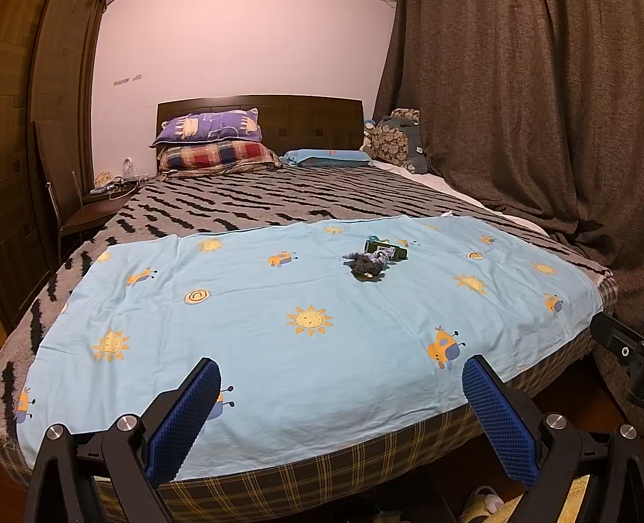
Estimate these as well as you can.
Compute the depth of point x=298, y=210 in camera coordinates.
Close to 35.4 in.
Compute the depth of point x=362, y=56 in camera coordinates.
Close to 75.6 in.
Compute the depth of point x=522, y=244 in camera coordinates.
Close to 28.0 in.
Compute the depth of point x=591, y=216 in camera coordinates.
Close to 32.4 in.
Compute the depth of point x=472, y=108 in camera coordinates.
Close to 49.2 in.
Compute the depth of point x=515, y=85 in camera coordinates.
Close to 38.5 in.
